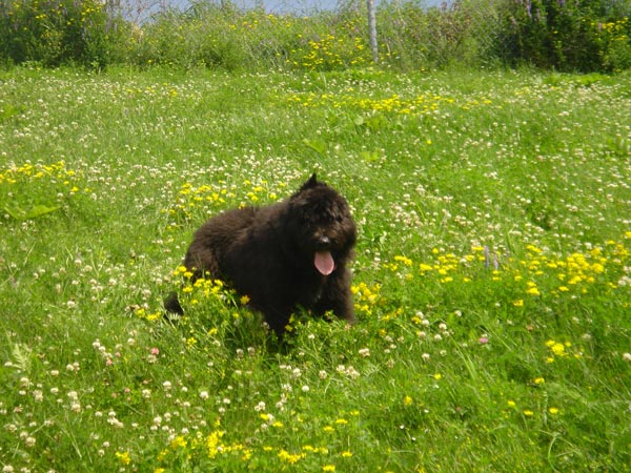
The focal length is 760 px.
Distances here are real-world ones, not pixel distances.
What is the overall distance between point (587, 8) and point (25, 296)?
13.6 metres

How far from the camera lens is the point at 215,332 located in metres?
5.82

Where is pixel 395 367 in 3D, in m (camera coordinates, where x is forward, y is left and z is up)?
(5.13, -0.54, -0.88)

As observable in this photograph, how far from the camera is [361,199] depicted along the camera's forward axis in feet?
28.0

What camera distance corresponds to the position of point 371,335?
5656 mm

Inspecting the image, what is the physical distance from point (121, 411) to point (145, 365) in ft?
1.73

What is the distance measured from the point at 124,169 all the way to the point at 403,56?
849 cm

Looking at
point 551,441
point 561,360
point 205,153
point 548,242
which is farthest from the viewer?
point 205,153

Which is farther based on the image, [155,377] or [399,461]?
[155,377]

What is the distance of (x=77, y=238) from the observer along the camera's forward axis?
7852 millimetres

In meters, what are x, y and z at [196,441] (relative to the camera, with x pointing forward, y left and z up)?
(4.26, 0.67, -1.15)

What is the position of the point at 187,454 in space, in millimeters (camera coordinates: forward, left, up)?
(4148, 696, -1189)

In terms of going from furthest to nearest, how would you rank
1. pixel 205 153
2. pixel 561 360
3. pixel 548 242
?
1. pixel 205 153
2. pixel 548 242
3. pixel 561 360

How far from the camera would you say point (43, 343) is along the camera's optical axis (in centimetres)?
571

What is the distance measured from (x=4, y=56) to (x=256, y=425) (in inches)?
588

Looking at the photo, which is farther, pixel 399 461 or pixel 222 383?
pixel 222 383

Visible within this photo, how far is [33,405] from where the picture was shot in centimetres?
479

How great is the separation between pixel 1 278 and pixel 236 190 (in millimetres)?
2981

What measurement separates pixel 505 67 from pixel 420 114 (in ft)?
18.9

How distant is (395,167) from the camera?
9.50 metres

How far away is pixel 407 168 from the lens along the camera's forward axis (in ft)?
31.0

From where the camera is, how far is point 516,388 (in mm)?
4453

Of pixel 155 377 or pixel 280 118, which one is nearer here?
pixel 155 377
